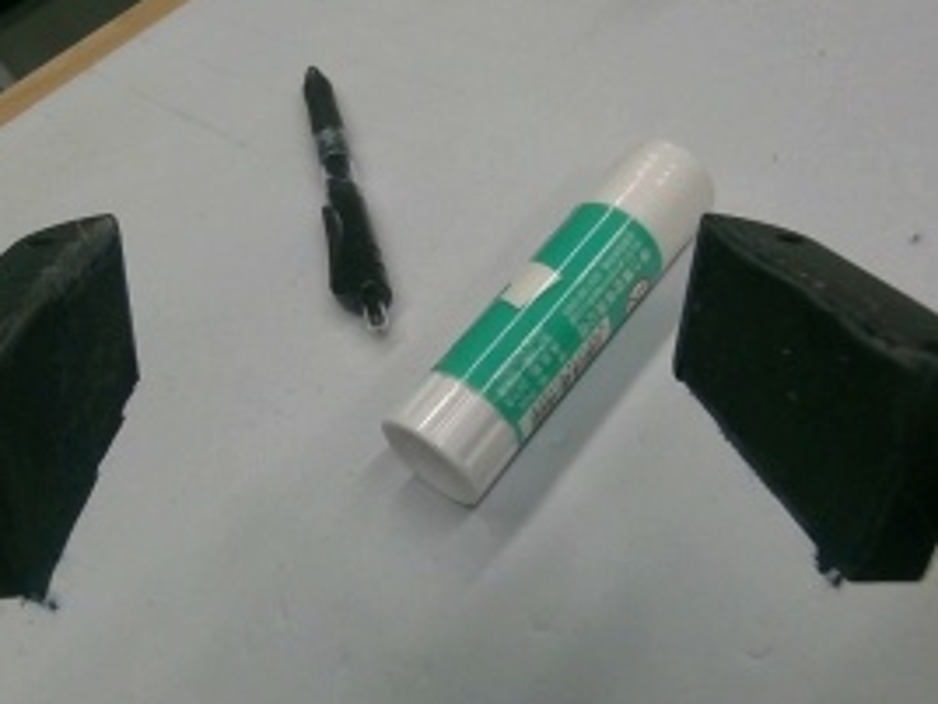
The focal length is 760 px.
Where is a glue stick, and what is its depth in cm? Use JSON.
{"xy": [547, 320], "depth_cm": 16.1}
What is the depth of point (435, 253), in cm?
21.9
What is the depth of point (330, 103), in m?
0.28
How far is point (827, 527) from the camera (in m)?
0.08
